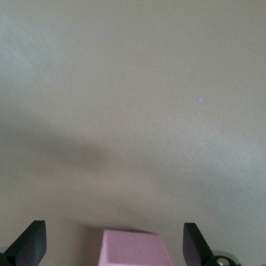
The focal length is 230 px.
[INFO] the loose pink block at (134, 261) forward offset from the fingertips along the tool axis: 5 cm
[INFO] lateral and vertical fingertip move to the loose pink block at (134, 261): 1 cm right, then 5 cm down
